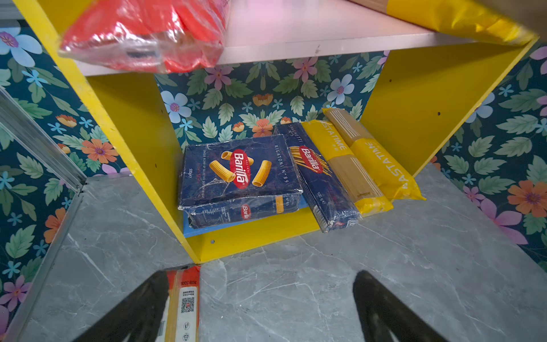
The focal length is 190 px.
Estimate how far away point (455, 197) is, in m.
0.56
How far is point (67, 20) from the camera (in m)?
0.13
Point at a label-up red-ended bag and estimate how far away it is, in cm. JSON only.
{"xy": [149, 36], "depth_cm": 10.2}
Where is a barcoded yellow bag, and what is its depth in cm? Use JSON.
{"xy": [371, 202], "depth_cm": 33.9}
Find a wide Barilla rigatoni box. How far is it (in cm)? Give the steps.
Location: (240, 183)
Edge pixels: (180, 188), (296, 174)
Size in the image = sqrt((296 - 180)**2 + (188 - 174)**2) = 117 px
True size ~ 19.6 cm
Distance from the camera = focal length * true size / size in the image = 190 * 19.6 / 117 = 31.8 cm
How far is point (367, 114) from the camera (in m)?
0.51
